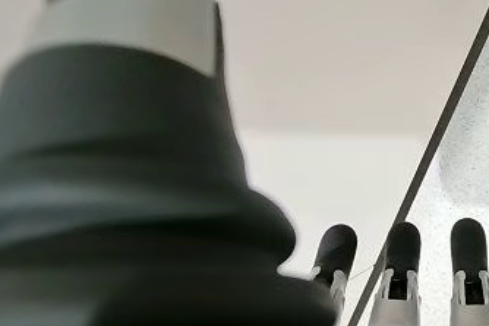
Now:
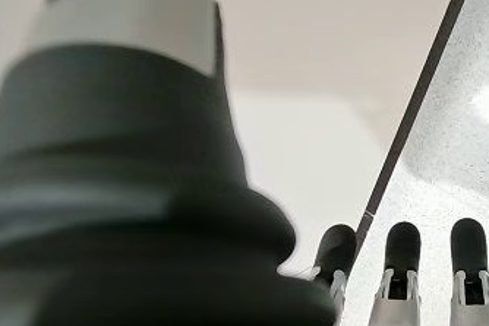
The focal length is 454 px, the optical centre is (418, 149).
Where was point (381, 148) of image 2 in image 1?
[406, 170]
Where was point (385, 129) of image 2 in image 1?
[411, 153]
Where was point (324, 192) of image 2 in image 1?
[350, 213]
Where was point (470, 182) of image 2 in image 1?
out of view
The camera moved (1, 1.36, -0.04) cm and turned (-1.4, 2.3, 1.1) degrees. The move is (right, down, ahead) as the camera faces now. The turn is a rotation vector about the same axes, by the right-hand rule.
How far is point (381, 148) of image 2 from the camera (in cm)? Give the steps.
In image 1: (406, 170)
Lens distortion: small
With the camera's turn undone = (406, 170) rotated by (1.4, -2.3, -1.1) degrees = (388, 159)
Disparity in y = 159 - 148 = 11 px
Pixels from centre = 159 - 149 = 10 px
Depth = (focal length * move down - pixels from centre * move ahead) / disparity = (454 * 1.36 - 10 * (-0.04)) / 11 = (617.44 - (-0.4)) / 11 = 617.84 / 11 = 56.2 cm
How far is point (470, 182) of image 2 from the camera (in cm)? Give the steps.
In image 1: out of view, so can't triangulate
Depth by eye ~ 61.5 cm
